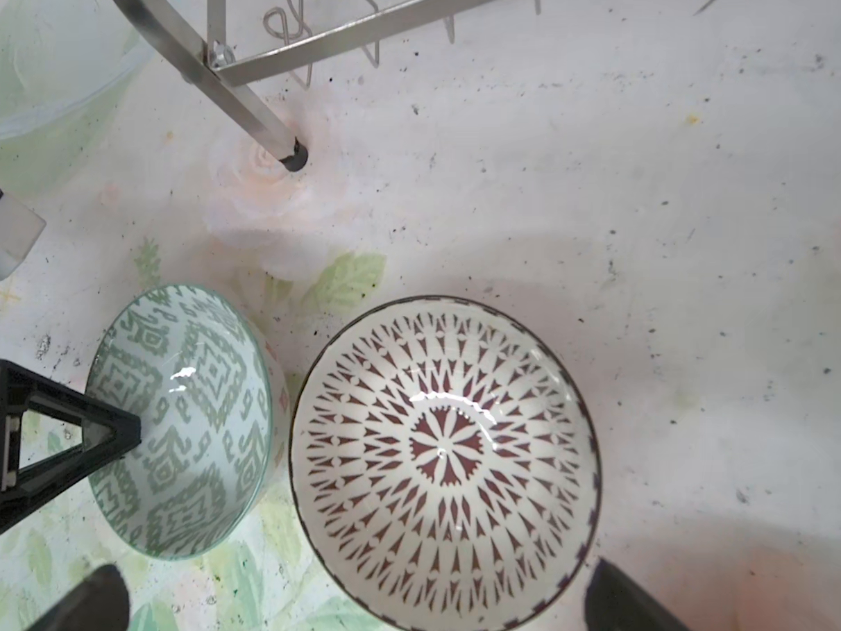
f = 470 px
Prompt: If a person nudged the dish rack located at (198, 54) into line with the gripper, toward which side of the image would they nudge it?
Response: right

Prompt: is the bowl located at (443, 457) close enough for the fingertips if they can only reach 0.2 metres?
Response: Yes

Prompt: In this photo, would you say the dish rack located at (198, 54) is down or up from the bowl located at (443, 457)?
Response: up

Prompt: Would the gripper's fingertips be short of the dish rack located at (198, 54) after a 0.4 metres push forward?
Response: No

